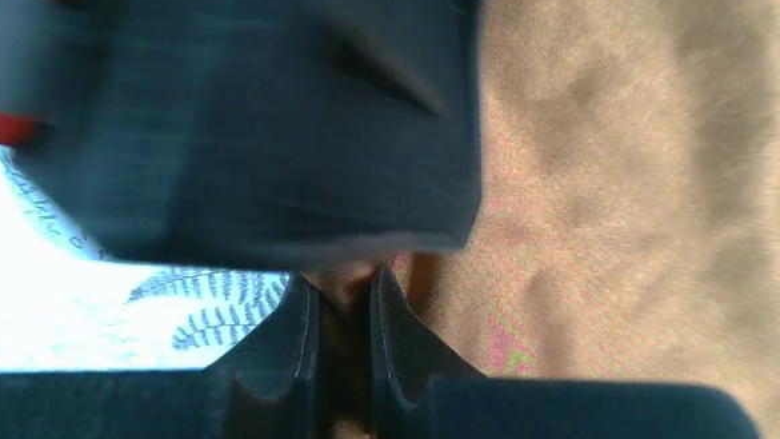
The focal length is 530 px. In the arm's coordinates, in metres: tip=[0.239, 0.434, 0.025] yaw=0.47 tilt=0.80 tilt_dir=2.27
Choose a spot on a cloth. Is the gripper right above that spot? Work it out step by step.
Cloth: at (622, 259)
Going straight down, the gripper lands at: (348, 280)
Error right in the picture ≈ 0.073 m
Error up in the picture ≈ 0.008 m
Picture right, in the arm's axes = (cos(yaw), sin(yaw)) = (cos(0.47), sin(0.47)) = (0.892, 0.453)
Picture up, in the arm's axes = (-sin(yaw), cos(yaw)) = (-0.453, 0.892)
Move = error right × picture right + error up × picture up = 0.073 × (0.892, 0.453) + 0.008 × (-0.453, 0.892) = (0.061, 0.040) m
New position = tip + move = (0.239, 0.434) + (0.061, 0.040) = (0.300, 0.474) m
Length of the move = √(0.061² + 0.040²) = 0.073 m
Lined up (within 0.02 m)? 0.073 ≥ 0.02, so no
